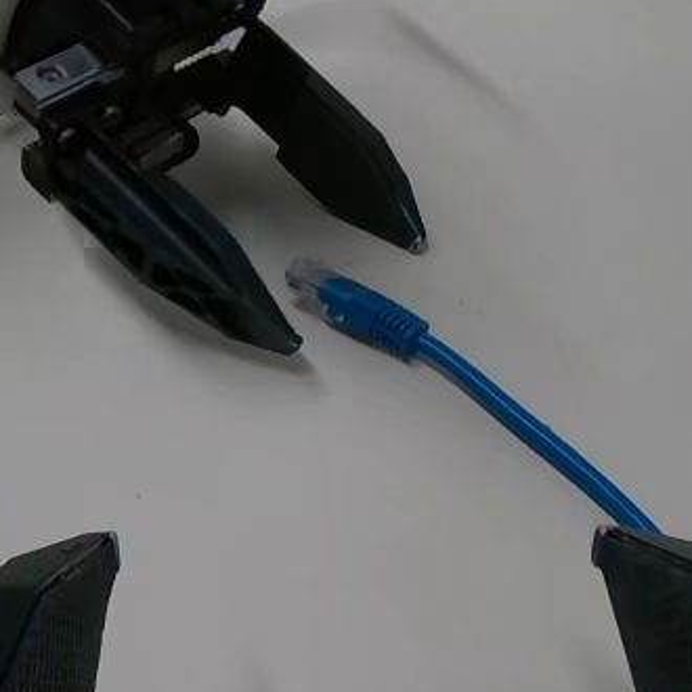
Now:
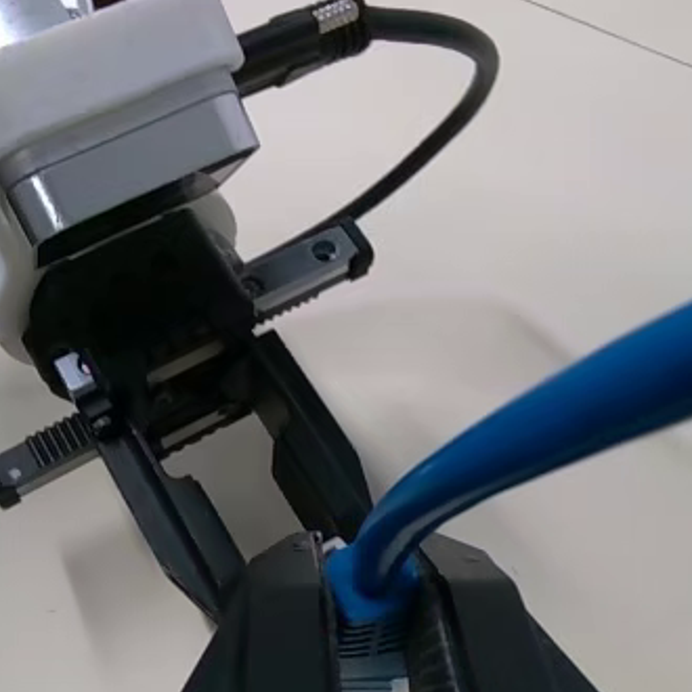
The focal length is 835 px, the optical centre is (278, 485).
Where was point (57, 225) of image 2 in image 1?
out of view
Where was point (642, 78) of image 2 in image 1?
out of view
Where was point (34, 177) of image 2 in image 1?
out of view
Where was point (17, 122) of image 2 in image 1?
out of view
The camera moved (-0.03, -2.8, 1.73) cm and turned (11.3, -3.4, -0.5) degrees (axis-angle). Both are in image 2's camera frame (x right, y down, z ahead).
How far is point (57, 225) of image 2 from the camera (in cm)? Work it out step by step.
Match in image 1: out of view, so can't triangulate
Estimated depth ≈ 12.5 cm
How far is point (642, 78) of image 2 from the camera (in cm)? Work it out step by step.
Match in image 1: out of view, so can't triangulate
Estimated depth ≈ 36.8 cm
